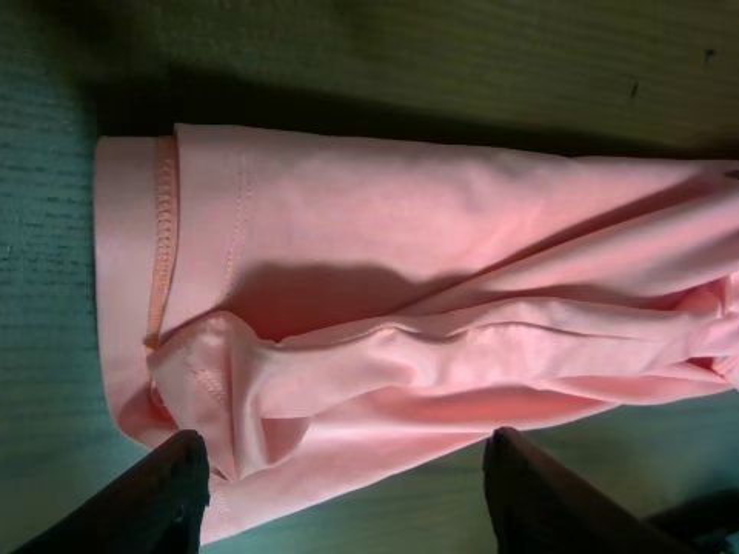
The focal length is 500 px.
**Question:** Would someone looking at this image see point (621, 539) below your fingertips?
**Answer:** yes

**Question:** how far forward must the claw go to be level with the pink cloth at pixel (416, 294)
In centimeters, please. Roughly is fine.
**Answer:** 9 cm

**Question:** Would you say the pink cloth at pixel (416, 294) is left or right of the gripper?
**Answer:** right

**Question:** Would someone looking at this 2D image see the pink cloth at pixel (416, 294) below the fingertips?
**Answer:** no

